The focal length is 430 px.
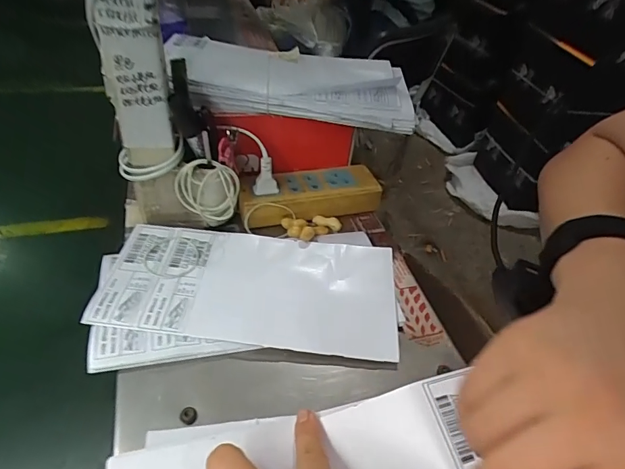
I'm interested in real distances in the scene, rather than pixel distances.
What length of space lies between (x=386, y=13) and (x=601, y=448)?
39.04 inches

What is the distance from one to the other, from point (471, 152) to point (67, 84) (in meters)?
1.610

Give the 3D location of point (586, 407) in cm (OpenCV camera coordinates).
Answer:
(10.1, 6.4, 15.9)

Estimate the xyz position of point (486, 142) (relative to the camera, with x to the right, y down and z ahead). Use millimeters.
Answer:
(731, -386, 1819)

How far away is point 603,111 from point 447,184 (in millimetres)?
592

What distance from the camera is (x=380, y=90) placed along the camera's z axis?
1.509 feet

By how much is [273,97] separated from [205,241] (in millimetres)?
157

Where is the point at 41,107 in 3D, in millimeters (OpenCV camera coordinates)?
(-427, -201, 681)

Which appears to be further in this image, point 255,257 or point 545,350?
point 255,257

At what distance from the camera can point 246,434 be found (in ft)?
0.920

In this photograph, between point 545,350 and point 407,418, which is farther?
point 407,418

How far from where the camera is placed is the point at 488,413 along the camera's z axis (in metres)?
0.187

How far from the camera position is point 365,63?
0.495 metres

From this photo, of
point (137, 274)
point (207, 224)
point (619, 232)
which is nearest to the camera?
point (619, 232)

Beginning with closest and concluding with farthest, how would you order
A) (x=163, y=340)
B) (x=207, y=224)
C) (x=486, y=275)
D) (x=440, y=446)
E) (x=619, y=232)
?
1. (x=619, y=232)
2. (x=440, y=446)
3. (x=163, y=340)
4. (x=207, y=224)
5. (x=486, y=275)

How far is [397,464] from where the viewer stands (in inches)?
10.28

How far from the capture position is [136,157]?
0.389 metres

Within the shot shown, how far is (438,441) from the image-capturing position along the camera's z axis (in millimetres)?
266

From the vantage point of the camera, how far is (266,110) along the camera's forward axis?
433mm

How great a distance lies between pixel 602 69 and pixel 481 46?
1.783ft

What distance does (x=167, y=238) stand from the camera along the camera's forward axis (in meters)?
0.410

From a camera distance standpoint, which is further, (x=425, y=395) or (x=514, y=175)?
(x=514, y=175)

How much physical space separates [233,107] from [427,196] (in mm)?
1385
